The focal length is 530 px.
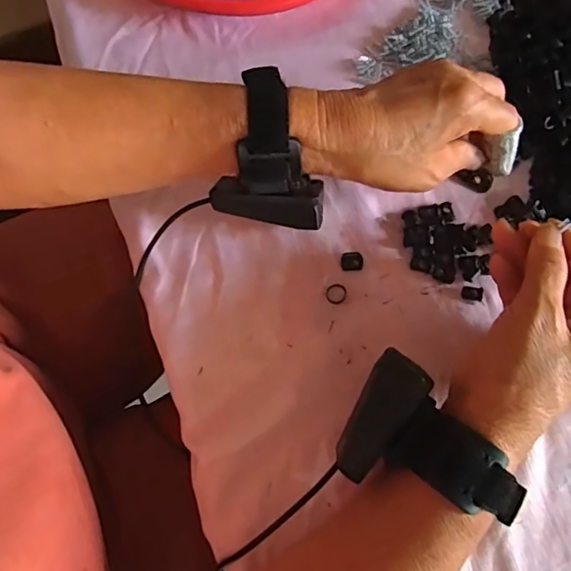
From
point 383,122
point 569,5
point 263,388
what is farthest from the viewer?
point 569,5

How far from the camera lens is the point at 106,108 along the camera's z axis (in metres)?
0.287

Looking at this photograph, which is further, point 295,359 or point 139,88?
point 295,359

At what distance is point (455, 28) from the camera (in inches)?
15.85

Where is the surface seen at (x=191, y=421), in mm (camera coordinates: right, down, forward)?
(-57, 84, 343)

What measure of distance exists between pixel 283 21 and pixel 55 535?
37.5cm

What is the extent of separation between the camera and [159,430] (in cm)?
46.6

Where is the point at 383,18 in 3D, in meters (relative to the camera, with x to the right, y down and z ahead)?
(0.079, -0.214, 0.412)

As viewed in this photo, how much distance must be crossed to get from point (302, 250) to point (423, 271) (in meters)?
0.084

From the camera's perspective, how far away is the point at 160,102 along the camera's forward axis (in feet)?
0.956

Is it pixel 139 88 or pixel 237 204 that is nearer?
pixel 139 88

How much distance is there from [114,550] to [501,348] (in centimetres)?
31.1

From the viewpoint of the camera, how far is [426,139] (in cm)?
29.2

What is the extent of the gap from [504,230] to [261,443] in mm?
197

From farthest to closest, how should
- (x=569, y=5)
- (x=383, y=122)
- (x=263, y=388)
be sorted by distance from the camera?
(x=569, y=5), (x=263, y=388), (x=383, y=122)

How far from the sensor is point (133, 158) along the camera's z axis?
0.298 m

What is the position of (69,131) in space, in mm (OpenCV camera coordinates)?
(-111, -81, 284)

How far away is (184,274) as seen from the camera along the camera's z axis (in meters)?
0.370

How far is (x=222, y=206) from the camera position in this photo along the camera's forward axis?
352 mm

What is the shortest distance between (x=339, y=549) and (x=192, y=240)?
0.212 metres

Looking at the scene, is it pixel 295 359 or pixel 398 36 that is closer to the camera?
pixel 295 359

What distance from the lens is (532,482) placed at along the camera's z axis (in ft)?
1.051

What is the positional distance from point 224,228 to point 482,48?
24.6 cm
